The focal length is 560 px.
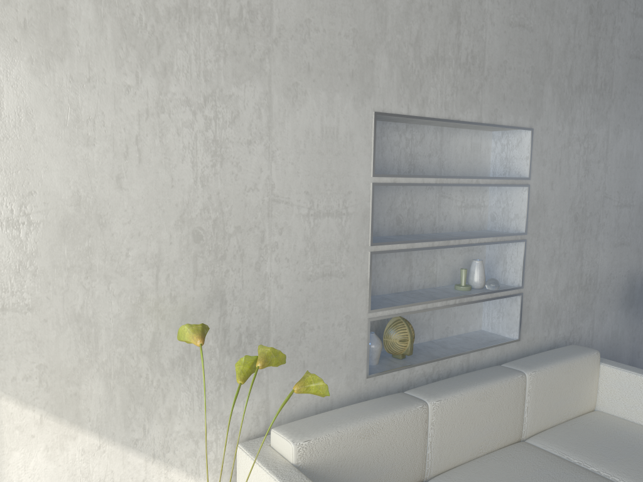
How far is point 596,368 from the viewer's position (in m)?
2.60

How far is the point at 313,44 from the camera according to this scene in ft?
5.93

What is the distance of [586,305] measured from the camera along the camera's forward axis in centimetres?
294

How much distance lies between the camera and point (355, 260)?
2.01 m

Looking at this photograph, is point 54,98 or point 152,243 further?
point 152,243

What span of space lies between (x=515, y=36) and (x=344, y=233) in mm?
1200

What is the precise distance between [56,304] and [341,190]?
38.0 inches

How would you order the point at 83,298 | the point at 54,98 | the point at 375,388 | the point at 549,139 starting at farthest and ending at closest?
1. the point at 549,139
2. the point at 375,388
3. the point at 83,298
4. the point at 54,98

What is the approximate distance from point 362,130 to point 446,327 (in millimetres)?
1144

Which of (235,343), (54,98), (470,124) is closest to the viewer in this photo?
(54,98)

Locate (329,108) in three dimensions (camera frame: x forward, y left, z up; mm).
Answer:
(1874, -29, 445)

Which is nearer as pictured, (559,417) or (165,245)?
(165,245)

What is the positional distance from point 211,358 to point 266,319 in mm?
215

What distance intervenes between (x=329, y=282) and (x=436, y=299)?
59cm

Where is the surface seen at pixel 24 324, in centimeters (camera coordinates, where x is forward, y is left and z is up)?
(141, 75, -21)

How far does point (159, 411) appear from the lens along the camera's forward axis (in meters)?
1.64

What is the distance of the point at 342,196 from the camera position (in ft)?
6.37

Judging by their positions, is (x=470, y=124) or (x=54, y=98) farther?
(x=470, y=124)

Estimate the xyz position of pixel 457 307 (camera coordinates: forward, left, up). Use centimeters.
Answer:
(267, -65, -32)

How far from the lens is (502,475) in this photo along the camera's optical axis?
6.60 feet

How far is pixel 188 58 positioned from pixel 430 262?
1.43 m

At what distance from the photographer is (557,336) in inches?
111

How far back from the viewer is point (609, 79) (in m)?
2.83
